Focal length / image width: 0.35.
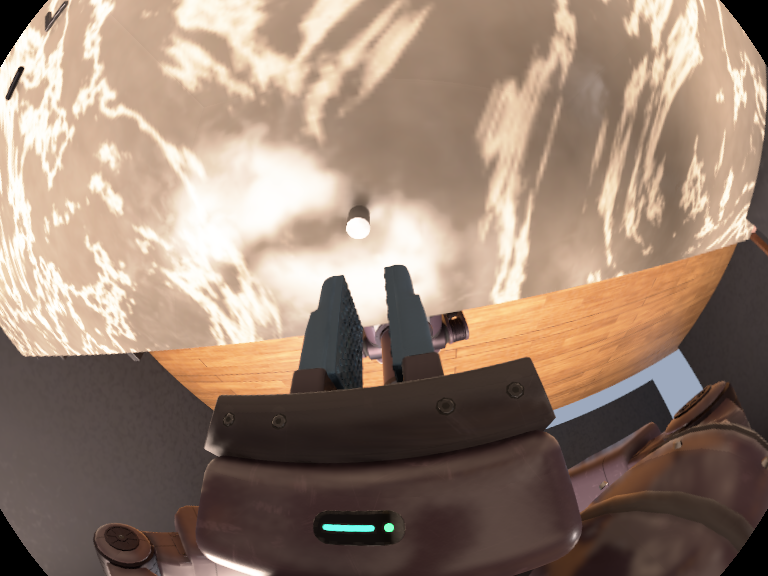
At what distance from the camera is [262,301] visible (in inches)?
9.46

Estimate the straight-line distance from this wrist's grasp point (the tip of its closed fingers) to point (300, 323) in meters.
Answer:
0.156

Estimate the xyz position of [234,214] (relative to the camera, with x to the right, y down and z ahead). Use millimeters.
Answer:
(-118, -58, 182)

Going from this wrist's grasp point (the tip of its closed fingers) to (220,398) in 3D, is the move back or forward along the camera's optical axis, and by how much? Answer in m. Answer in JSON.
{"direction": "back", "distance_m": 0.063}

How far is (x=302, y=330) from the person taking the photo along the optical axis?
268 millimetres

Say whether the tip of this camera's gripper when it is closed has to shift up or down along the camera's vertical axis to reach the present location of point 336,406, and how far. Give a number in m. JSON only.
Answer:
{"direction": "down", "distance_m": 0.024}

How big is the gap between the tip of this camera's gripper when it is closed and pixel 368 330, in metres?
0.835

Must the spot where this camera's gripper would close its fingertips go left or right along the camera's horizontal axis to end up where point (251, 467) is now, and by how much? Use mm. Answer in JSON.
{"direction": "left", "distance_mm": 28}

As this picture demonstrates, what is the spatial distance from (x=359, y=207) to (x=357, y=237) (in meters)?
0.023

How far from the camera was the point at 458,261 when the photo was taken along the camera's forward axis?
0.223 meters

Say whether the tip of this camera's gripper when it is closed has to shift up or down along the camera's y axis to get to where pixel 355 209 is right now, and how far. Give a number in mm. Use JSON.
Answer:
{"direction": "up", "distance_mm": 61}

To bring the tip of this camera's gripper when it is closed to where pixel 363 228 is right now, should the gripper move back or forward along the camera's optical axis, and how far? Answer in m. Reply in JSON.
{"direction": "forward", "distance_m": 0.044}

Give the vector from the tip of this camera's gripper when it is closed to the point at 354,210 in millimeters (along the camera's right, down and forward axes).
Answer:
(-15, -61, 50)

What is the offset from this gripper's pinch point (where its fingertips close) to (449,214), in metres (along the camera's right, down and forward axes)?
(0.056, -0.062, 0.064)

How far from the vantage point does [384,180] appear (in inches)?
6.93

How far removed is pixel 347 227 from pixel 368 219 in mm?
16

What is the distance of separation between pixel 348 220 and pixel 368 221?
0.53 inches

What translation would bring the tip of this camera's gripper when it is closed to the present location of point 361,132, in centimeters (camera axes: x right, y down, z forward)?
(-0.9, -10.8, 2.2)

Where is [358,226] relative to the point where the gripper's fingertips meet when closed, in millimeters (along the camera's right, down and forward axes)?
(-11, -47, 43)

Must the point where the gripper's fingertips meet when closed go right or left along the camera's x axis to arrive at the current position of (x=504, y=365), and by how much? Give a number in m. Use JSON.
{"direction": "right", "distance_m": 0.037}
